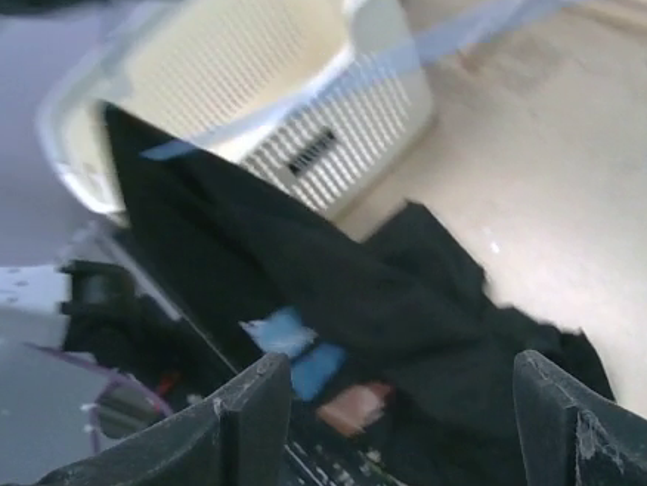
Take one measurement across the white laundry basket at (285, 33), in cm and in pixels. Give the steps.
Real size ≈ 39.8 cm
Edges: (67, 81), (423, 73)
Apparent size = √((423 - 67)² + (81 - 73)²) = 356 px
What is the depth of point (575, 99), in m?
0.630
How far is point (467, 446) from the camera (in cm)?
44.0
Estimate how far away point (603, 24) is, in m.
0.665
